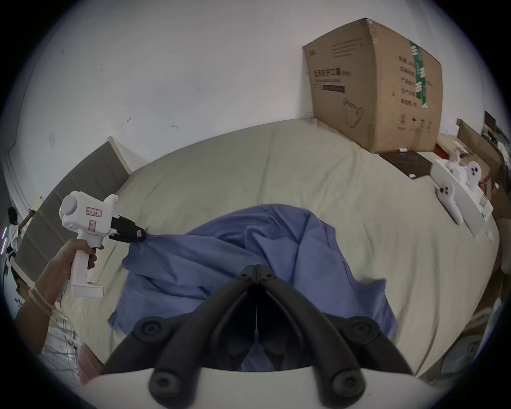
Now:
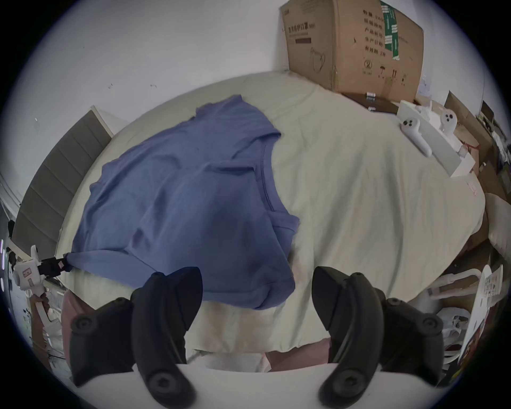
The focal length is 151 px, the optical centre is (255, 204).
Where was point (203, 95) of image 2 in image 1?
[232, 148]
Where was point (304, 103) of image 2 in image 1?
[353, 176]
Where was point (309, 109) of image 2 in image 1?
[362, 187]
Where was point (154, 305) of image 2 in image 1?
on the gripper
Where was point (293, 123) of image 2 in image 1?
[353, 213]
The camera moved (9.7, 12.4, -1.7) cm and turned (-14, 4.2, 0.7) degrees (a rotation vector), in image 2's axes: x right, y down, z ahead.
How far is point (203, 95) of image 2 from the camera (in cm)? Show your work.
Match in image 1: (232, 148)
Lens distortion: too large to triangulate
Estimated depth ≈ 57.5 cm
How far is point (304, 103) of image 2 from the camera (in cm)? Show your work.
Match in image 1: (353, 176)
Lens distortion: too large to triangulate
Estimated depth ≈ 34.8 cm
